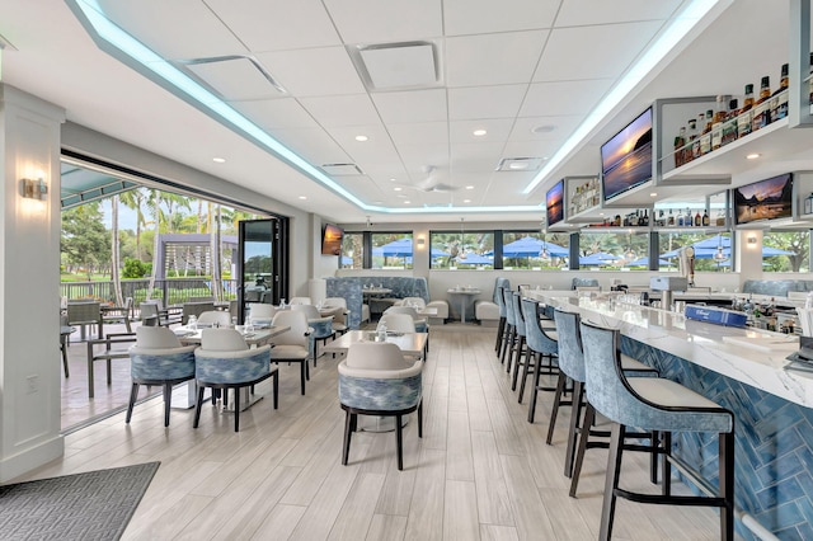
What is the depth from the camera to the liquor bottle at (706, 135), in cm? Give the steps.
Edge pixels: (707, 109), (705, 153)
True size across the view: about 32.6 cm
Apparent size = sqrt((707 - 705)^2 + (153 - 109)^2) = 44 px
Focal length: about 380 px
Distance = focal length * true size / apparent size = 380 * 32.6 / 44 = 281.5 cm
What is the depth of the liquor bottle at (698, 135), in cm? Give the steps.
Edge pixels: (700, 112), (693, 158)
True size across the view: about 36.4 cm
Apparent size = sqrt((700 - 693)^2 + (158 - 112)^2) = 47 px
Distance = focal length * true size / apparent size = 380 * 36.4 / 47 = 294.3 cm
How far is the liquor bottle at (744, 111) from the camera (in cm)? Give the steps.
Edge pixels: (748, 84), (742, 136)
True size across the view: about 33.7 cm
Apparent size = sqrt((748 - 742)^2 + (136 - 84)^2) = 52 px
Distance = focal length * true size / apparent size = 380 * 33.7 / 52 = 246.3 cm
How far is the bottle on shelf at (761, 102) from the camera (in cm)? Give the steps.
Edge pixels: (762, 76), (762, 127)
True size across the view: about 30.6 cm
Apparent size = 127 - 76 = 51 px
Distance = focal length * true size / apparent size = 380 * 30.6 / 51 = 228.0 cm
